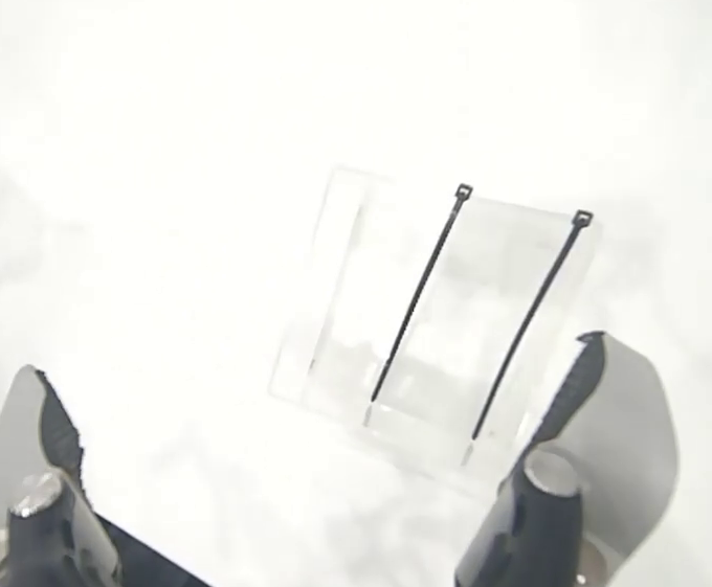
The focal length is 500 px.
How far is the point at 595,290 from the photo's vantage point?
0.628ft

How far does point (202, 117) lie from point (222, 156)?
2.3 centimetres

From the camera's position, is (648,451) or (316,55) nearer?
(648,451)

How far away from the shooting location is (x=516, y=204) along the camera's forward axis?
20.1 centimetres

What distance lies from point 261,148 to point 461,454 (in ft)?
0.547

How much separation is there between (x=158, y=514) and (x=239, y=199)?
0.172 metres

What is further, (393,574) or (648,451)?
(393,574)

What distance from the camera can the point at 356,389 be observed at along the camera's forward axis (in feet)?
0.694

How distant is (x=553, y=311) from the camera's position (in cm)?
19.4

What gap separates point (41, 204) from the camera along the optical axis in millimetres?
261

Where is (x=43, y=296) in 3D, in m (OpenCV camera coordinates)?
(-0.183, 0.001, 0.258)

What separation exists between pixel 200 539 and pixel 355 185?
7.61 inches

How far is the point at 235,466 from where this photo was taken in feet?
0.733

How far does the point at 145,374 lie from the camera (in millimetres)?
239

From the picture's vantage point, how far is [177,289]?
0.237 meters

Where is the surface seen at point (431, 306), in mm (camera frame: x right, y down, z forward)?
(32, 6, 206)

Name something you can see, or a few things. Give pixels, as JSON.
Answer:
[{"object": "zip ties", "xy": [420, 290]}, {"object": "clear tray", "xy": [348, 234]}]
